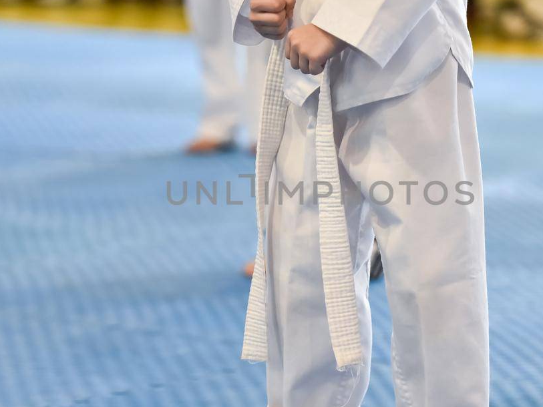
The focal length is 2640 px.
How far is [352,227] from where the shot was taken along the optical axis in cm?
358

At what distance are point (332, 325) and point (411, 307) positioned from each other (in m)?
0.11

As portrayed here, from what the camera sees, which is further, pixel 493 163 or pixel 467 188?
pixel 493 163

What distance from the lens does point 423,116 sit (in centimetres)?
339

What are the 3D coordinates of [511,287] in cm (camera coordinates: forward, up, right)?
(590, -19, 54)

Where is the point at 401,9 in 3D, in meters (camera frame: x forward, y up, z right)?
(3.25, 0.24, 0.16)

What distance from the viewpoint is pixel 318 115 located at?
135 inches

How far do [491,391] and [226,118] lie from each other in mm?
4482

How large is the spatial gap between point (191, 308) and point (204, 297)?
0.56ft

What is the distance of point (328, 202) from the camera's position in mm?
3437

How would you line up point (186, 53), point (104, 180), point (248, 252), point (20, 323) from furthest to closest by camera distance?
1. point (186, 53)
2. point (104, 180)
3. point (248, 252)
4. point (20, 323)

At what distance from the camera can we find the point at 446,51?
3398 millimetres

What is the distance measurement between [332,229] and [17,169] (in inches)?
202

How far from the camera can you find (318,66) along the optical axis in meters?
3.34

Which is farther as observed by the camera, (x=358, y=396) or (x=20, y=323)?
(x=20, y=323)

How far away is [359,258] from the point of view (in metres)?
3.67

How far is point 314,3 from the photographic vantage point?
137 inches

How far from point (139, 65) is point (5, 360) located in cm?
893

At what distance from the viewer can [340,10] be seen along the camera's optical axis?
3279 millimetres

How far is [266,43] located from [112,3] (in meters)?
16.1

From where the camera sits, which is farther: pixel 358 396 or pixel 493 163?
pixel 493 163

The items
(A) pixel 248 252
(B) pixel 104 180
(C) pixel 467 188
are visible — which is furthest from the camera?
(B) pixel 104 180

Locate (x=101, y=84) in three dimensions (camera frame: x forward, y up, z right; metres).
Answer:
(12.33, 0.56, -0.79)
